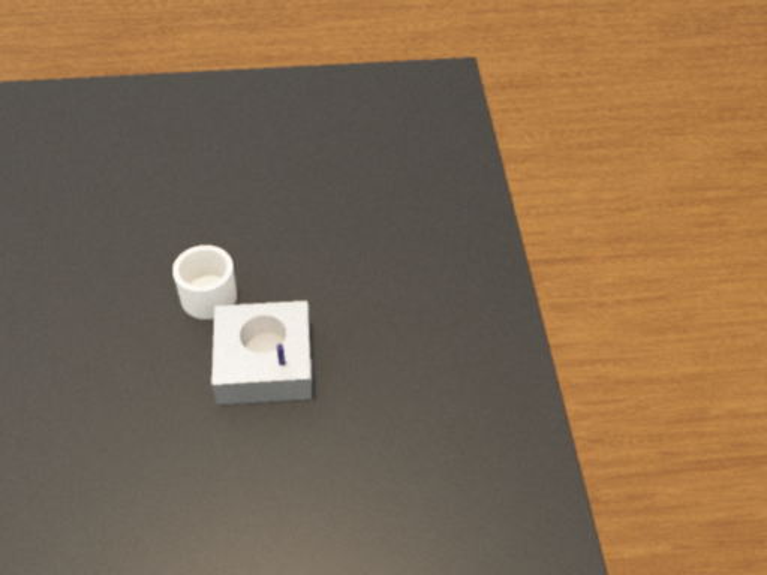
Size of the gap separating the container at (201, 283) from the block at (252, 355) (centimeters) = 1.4
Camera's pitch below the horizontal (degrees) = 51
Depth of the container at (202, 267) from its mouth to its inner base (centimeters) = 4.2
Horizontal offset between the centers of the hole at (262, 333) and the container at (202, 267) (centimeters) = 9.5
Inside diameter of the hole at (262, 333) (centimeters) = 4.4
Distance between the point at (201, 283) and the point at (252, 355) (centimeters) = 13.0
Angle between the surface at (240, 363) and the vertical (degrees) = 90
